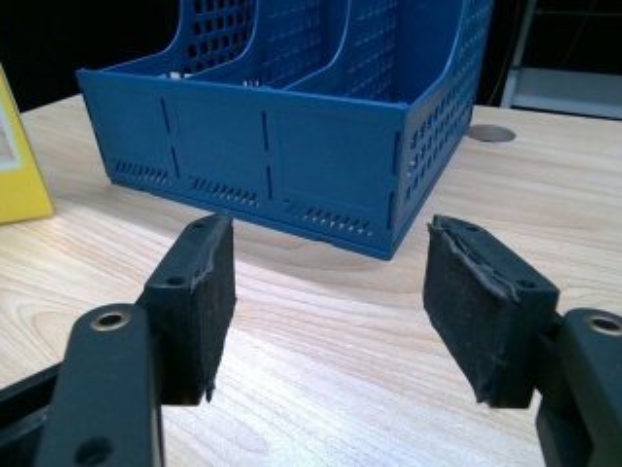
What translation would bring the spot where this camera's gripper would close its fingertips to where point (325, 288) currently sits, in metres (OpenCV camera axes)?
(0.003, 0.025, 0.130)

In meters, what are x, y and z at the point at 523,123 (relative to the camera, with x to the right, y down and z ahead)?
(0.223, -0.115, 0.449)

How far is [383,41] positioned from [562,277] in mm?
268

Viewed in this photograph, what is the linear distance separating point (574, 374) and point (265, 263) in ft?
0.691

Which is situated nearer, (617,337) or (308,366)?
(617,337)

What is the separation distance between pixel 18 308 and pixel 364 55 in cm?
31.6

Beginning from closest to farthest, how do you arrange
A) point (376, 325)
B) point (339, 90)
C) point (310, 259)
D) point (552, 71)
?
point (376, 325), point (310, 259), point (339, 90), point (552, 71)

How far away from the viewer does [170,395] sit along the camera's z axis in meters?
0.077

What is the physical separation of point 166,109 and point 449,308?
0.829ft

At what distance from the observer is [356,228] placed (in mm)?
262

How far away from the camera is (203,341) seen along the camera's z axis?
0.076 meters

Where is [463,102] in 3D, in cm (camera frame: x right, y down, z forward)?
(13.4, -11.6, 37.7)

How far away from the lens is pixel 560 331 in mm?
71

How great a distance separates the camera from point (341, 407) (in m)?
0.181

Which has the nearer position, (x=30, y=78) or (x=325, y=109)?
(x=325, y=109)

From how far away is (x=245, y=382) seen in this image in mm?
192

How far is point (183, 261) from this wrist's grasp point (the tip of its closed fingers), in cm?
4.4

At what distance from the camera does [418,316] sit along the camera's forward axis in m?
0.223

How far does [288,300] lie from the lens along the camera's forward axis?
0.235 metres

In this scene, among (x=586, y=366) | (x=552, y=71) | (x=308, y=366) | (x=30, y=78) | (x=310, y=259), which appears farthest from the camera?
(x=552, y=71)

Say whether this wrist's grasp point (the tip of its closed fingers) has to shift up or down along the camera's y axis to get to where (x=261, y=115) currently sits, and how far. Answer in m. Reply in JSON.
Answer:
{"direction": "up", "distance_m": 0.077}

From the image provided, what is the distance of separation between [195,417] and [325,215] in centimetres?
14.0

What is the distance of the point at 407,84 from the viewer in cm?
44.9

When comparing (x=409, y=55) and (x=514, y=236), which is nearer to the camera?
(x=514, y=236)

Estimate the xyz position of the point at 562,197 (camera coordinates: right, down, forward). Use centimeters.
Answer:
(18.9, -2.7, 32.2)

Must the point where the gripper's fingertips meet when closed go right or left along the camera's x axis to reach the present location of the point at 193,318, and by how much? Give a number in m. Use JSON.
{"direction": "left", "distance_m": 0.025}

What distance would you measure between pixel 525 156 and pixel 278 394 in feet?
1.033
